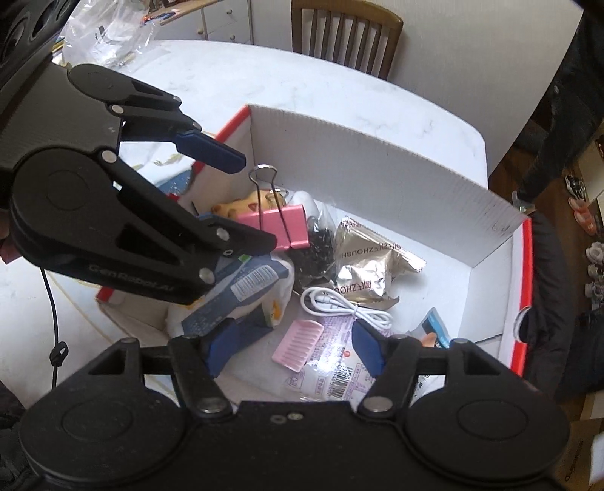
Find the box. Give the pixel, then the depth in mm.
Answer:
[377,162], 225 mm

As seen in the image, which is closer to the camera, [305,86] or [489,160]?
[305,86]

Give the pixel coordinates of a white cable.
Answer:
(347, 306)

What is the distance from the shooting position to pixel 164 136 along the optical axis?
14.2cm

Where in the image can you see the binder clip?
(283, 226)

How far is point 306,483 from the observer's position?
0.037 metres

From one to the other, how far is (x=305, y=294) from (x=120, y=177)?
0.165 meters

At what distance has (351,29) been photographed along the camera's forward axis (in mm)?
819

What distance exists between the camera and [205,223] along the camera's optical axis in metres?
0.121

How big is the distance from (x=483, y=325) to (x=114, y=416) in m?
0.260

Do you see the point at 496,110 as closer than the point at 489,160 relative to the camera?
Yes

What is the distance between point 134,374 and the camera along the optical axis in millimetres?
63

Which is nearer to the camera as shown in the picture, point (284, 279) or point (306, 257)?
point (284, 279)

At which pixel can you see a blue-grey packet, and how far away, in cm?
(234, 291), 19.0 cm

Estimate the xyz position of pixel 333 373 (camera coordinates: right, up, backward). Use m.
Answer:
(0.024, -0.079, -0.192)

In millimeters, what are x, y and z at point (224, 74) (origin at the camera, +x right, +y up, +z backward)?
(-141, 353, -427)

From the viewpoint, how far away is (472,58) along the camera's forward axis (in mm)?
685

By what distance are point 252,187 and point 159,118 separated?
177mm

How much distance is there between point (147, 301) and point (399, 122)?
408mm

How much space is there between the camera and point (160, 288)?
0.310ft

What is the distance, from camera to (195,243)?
0.369 ft
